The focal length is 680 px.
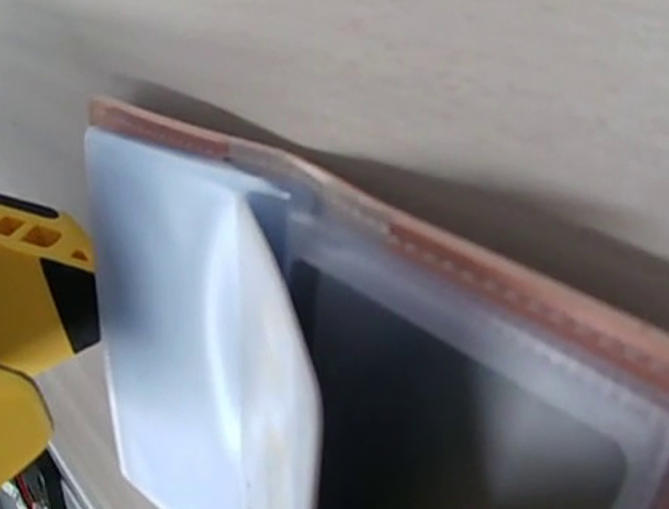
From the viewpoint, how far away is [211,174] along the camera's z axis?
10.5 centimetres

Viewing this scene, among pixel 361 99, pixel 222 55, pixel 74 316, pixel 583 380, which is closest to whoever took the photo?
pixel 583 380

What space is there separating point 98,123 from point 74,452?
0.186m

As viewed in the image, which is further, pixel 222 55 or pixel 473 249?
pixel 222 55

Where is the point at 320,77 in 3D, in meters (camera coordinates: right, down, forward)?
(-0.002, -0.026, 0.096)

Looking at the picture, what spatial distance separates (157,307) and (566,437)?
0.274ft

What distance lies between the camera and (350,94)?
0.302 ft

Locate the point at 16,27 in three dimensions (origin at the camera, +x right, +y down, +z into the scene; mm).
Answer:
(-114, -83, 213)

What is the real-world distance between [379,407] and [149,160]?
0.061 meters

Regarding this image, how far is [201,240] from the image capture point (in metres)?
0.110

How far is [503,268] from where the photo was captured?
0.242ft

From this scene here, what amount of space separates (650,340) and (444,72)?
3.9cm

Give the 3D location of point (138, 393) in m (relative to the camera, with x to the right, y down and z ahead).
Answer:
(-0.043, 0.030, 0.142)

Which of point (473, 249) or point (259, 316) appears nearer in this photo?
point (473, 249)

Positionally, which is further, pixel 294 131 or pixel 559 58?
pixel 294 131

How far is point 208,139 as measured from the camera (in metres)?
0.113

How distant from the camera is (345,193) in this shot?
9.3 centimetres

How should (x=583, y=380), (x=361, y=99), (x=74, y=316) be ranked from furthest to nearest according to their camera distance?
(x=74, y=316) > (x=361, y=99) > (x=583, y=380)

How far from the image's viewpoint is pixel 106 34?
0.151 metres

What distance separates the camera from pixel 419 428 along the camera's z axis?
0.083 m

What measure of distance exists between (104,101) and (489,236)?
0.320 ft

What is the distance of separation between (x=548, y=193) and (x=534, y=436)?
0.027m

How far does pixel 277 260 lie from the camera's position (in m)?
0.097
